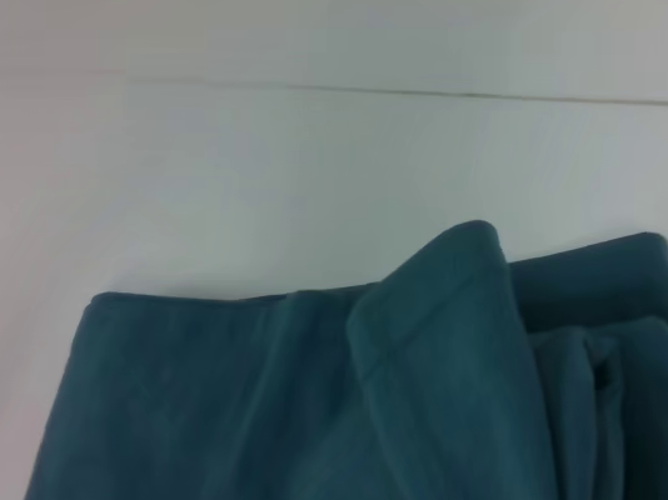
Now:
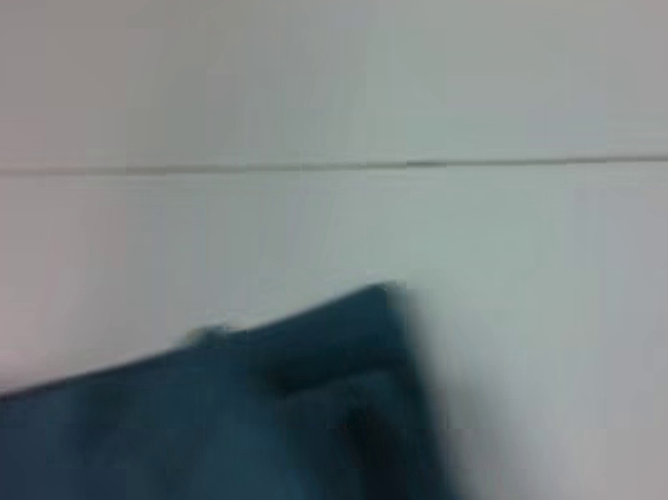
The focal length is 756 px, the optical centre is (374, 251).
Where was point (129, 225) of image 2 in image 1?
[376, 146]
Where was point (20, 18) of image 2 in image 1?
out of view
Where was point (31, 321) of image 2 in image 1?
[275, 231]
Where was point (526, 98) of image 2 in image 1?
out of view
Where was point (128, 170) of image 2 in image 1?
[376, 90]
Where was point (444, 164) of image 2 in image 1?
out of view
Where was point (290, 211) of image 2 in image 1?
[554, 146]
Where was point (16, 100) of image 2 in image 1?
[262, 12]
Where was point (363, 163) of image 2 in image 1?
[642, 99]
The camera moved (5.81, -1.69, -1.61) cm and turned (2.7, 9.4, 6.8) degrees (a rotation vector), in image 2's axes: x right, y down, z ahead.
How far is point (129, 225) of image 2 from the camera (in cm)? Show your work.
Match in image 1: (376, 146)
Lens distortion: small
With the camera's turn undone = (376, 146) rotated by (-2.7, -9.4, -6.8) degrees = (241, 189)
Disparity in x = 241 - 129 = 112 px
Pixels from centre = 241 - 374 = -133 px
Depth = (focal length × move right - pixels from centre × move ahead) / disparity = (756 × 5.81 - (-133) × (-1.61)) / 112 = (4392.36 - 214.13) / 112 = 4178.23 / 112 = 37.3 cm
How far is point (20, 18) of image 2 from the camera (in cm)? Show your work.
Match in image 1: out of view, so can't triangulate
Depth by eye ≈ 49.1 cm
